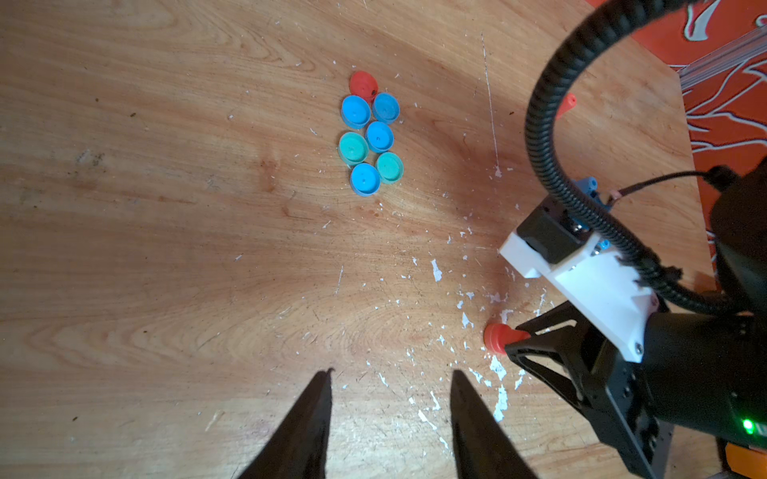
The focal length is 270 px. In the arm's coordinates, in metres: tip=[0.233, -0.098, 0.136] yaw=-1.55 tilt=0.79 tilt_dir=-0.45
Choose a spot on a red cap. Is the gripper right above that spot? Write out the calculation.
Red cap: at (362, 82)
Spot straight below the gripper: (320, 337)
Gap right in the image ≈ 0.025 m
Gap up in the image ≈ 0.212 m
Image right, in the arm's axes = (cos(yaw), sin(yaw)) = (cos(-1.55), sin(-1.55)) = (0.021, -1.000)
Image up, in the arm's axes = (-sin(yaw), cos(yaw)) = (1.000, 0.021)
Move = gap right * image right + gap up * image up = 0.025 * (0.021, -1.000) + 0.212 * (1.000, 0.021) = (0.213, -0.021) m
New position = tip + move = (0.233, -0.098) + (0.213, -0.021) = (0.446, -0.119) m
Distance to move = sqrt(0.213^2 + (-0.021)^2) = 0.214 m
Lined up (within 0.02 m)? 0.214 >= 0.02, so no
